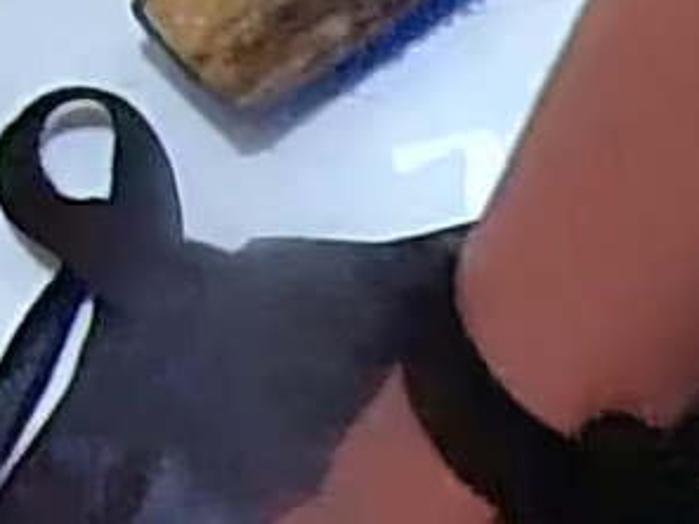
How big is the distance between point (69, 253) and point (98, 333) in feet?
0.092

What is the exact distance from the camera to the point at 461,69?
0.545 m

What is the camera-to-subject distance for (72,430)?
0.481 metres

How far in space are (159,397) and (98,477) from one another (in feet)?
0.095

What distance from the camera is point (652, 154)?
279 mm

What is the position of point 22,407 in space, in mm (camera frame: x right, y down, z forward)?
(-99, 44, 487)

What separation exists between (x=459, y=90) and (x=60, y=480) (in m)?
0.188

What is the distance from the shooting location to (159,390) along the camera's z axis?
48.0 cm

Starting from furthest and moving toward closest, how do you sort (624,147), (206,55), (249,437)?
(206,55) → (249,437) → (624,147)

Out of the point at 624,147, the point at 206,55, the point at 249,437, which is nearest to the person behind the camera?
the point at 624,147

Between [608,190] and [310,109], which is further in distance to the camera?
[310,109]

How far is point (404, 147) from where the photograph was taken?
0.543 metres

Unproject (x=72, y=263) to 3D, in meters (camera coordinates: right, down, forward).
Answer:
(-0.087, 0.000, 0.498)

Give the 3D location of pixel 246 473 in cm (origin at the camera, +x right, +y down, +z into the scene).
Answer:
(-3.0, 6.1, 46.5)

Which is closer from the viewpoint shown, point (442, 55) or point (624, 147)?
point (624, 147)

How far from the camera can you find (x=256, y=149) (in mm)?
532

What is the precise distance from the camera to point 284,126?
533 mm

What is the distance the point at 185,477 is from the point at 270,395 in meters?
0.034

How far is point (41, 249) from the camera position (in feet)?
1.641

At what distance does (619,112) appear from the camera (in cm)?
27.9

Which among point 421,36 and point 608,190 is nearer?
point 608,190

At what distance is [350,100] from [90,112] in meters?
0.089

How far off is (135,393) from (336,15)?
0.467ft
